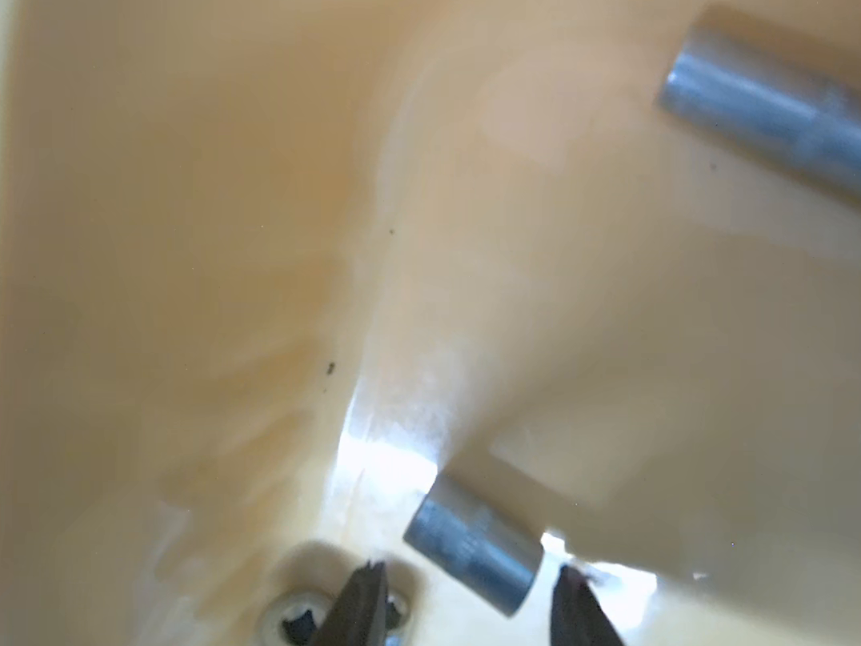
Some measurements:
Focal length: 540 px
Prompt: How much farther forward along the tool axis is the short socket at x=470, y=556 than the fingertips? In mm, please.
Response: Estimated 9 mm.

